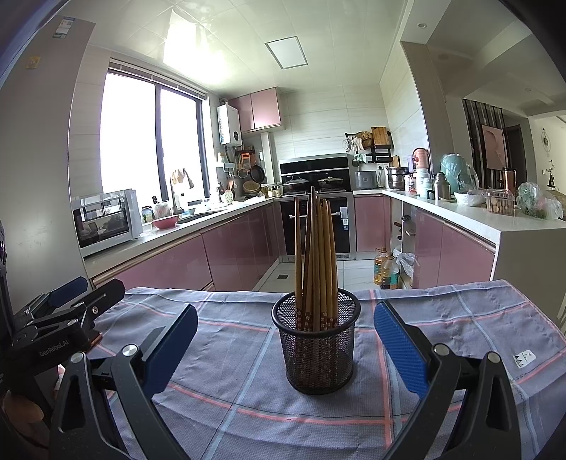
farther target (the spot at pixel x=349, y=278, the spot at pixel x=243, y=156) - The spot at pixel x=243, y=156.
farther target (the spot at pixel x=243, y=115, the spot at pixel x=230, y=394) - The spot at pixel x=243, y=115.
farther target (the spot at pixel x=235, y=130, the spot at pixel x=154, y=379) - The spot at pixel x=235, y=130.
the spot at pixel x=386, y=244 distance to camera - 7.4 feet.
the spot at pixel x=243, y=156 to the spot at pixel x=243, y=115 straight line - 2.0 feet.
